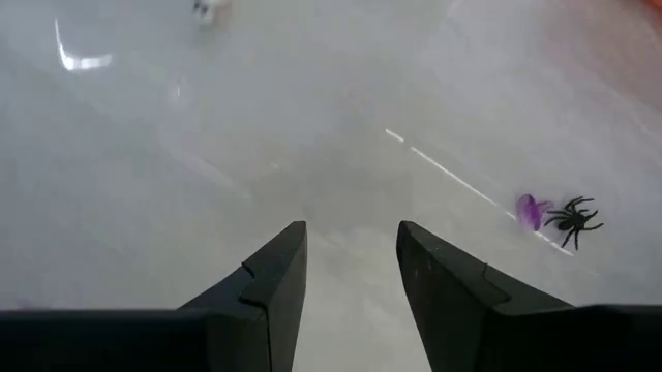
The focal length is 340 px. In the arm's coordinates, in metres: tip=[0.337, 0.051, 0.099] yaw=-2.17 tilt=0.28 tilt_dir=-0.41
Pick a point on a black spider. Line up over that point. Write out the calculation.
Black spider: pixel (573, 220)
Going straight down, the gripper lands at: (353, 199)
Offset right in the picture ≈ 0.141 m
Offset up in the picture ≈ -0.013 m
Picture right, in the arm's axes = (cos(yaw), sin(yaw)) = (cos(-2.17), sin(-2.17)) = (-0.564, -0.826)
Picture up, in the arm's axes = (-sin(yaw), cos(yaw)) = (0.826, -0.564)
Move = offset right * picture right + offset up * picture up = 0.141 * (-0.564, -0.826) + (-0.013) * (0.826, -0.564) = (-0.090, -0.109) m
Target = tip + move = (0.337, 0.051) + (-0.090, -0.109) = (0.247, -0.058) m
Distance to move = sqrt((-0.090)^2 + (-0.109)^2) = 0.141 m
Lined up to begin with (within 0.02 m)? 0.141 >= 0.02, so no
